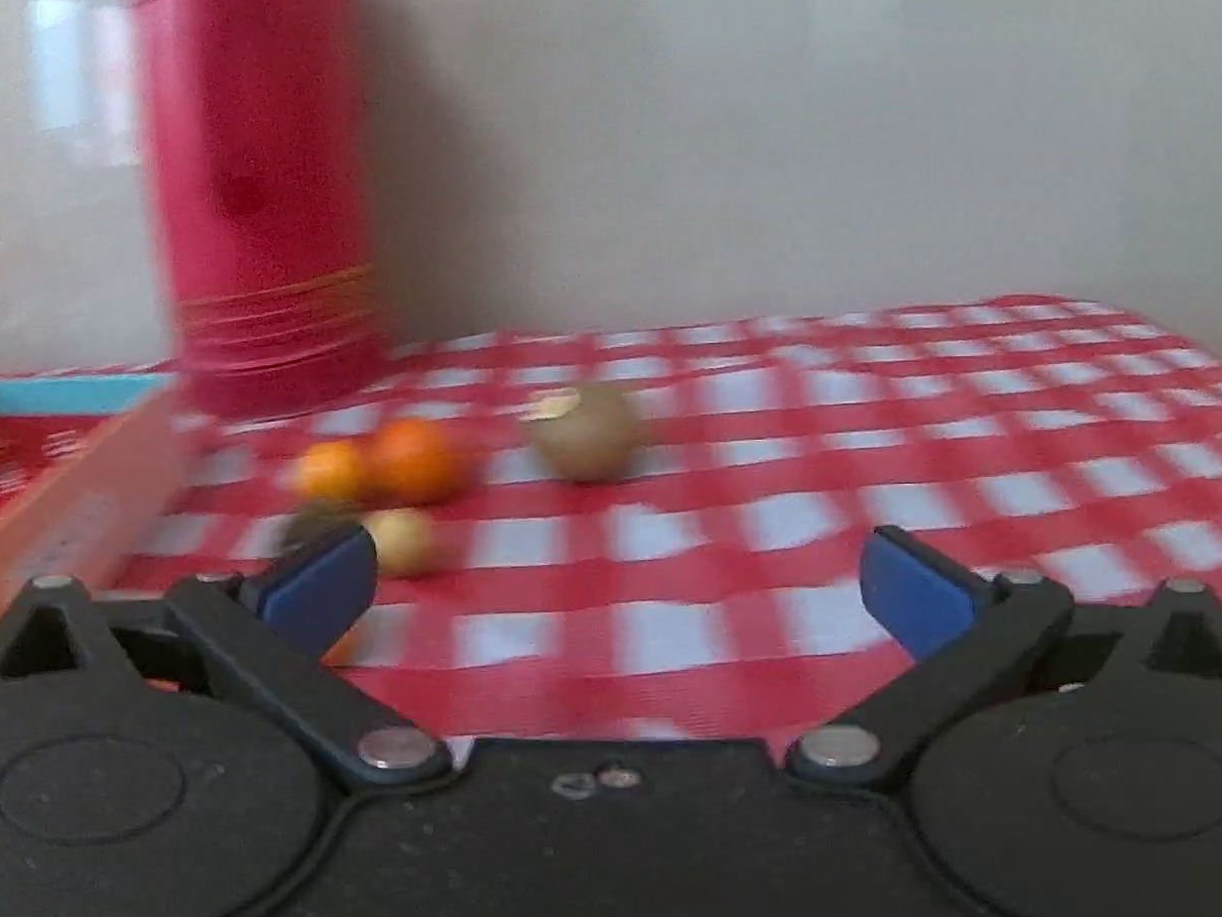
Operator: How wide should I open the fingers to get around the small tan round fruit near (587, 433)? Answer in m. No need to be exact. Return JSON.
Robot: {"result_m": 0.05}
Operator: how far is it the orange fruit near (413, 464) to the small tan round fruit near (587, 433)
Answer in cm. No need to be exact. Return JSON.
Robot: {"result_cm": 8}
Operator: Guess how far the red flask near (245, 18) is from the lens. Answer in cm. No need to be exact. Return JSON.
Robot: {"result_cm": 34}
